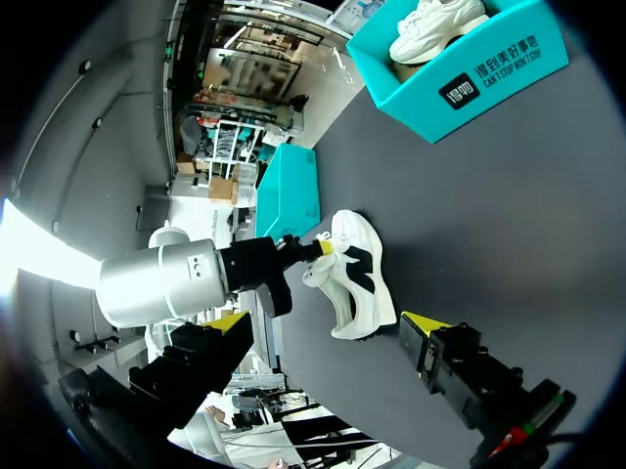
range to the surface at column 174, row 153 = 360 cm
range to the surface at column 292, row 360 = 83 cm
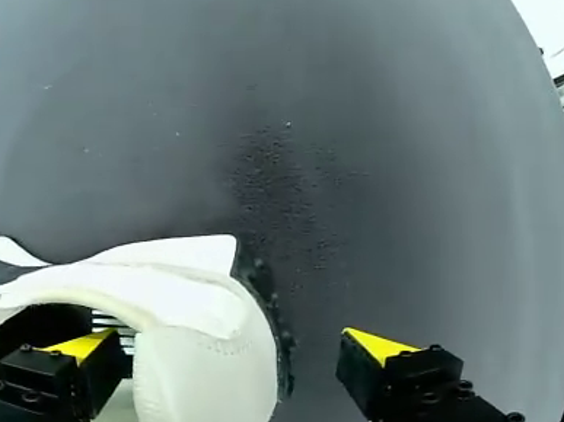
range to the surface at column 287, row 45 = 17 cm
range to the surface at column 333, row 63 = 17 cm
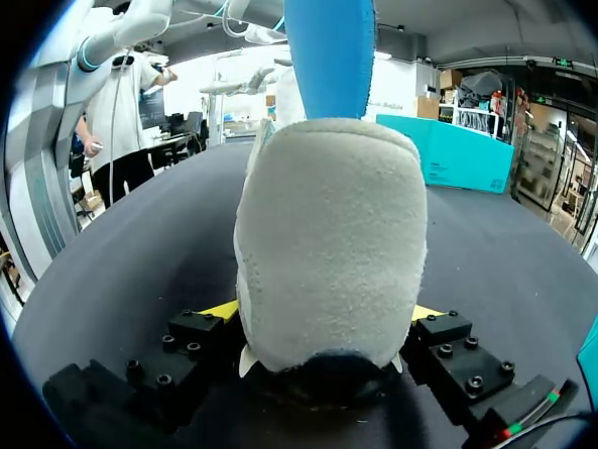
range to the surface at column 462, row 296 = 13 cm
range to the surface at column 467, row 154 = 34 cm
